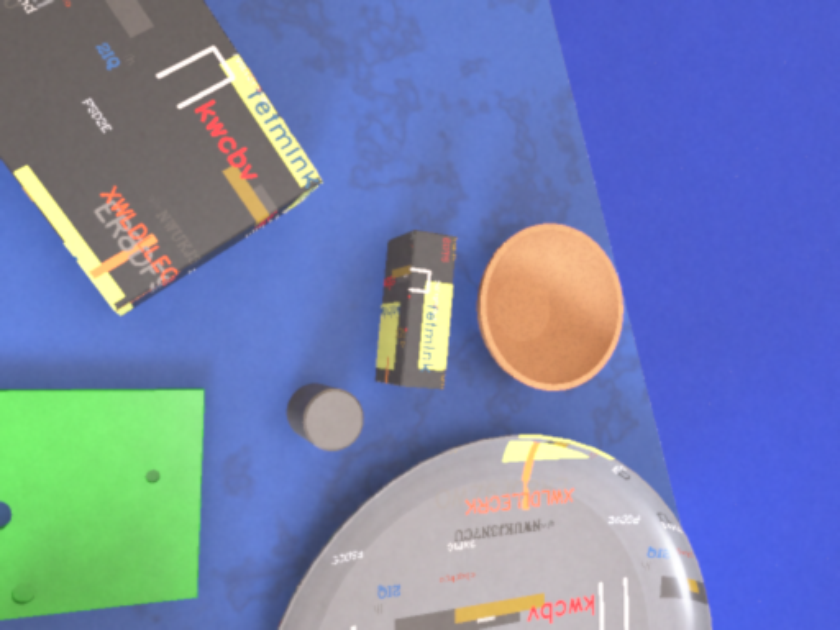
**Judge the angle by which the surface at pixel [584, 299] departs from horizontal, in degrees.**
53°

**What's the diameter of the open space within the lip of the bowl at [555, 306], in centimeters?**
8 centimeters

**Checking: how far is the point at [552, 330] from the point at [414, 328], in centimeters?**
10 centimeters

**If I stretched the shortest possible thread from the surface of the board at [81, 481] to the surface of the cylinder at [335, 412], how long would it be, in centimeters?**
4 centimeters

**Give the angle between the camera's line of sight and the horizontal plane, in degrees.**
68°

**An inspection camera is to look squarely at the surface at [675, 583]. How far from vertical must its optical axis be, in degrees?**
37°

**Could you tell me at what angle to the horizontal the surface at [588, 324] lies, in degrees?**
55°

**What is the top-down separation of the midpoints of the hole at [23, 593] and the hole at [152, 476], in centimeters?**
6 centimeters

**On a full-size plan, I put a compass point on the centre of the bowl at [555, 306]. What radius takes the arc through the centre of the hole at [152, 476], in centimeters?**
20 centimeters

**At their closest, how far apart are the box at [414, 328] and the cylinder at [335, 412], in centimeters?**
2 centimeters

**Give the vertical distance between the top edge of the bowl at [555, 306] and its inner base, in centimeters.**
3 centimeters

